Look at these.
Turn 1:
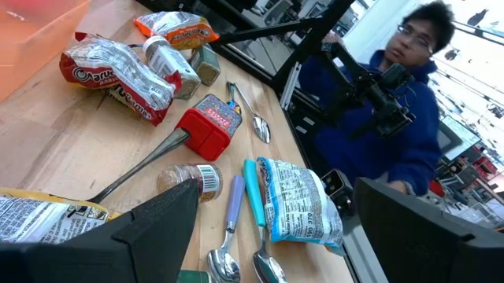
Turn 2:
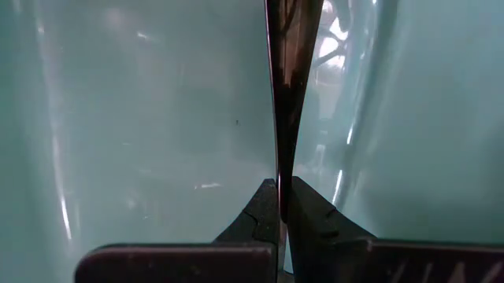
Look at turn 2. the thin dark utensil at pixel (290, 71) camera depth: 7.6 cm.
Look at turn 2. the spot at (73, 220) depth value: 14.9 cm.
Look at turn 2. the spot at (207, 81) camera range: 11.5 cm.
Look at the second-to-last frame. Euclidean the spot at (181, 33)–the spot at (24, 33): 23.6 cm.
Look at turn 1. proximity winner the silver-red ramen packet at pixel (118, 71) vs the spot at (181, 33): The silver-red ramen packet at pixel (118, 71).
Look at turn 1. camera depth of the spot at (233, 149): 39.4 cm.
